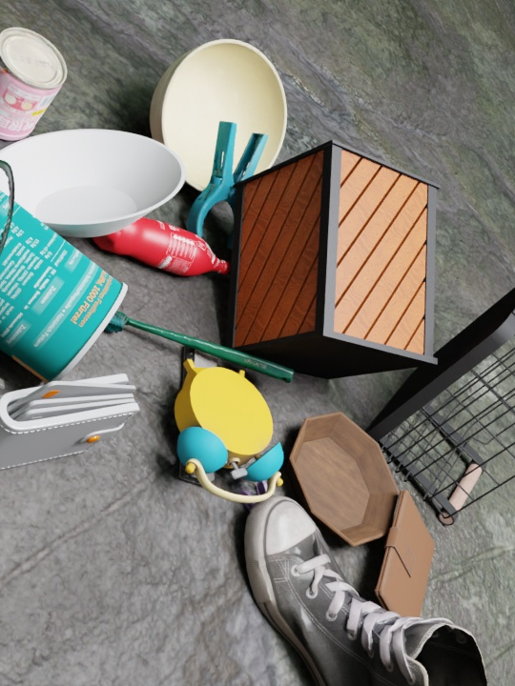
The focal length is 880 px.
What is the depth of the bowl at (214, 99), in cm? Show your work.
Edge pixels: (201, 44), (201, 190)
Real size ≈ 14.9 cm
Apparent size = 190 - 44 = 146 px
Depth = focal length · real size / apparent size = 880 · 14.9 / 146 = 89.8 cm
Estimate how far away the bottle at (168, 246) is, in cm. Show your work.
Edge pixels: (113, 232), (227, 272)
Real size ≈ 11.3 cm
Apparent size = √((227 - 113)² + (272 - 232)²) = 121 px
Depth = focal length · real size / apparent size = 880 · 11.3 / 121 = 82.2 cm
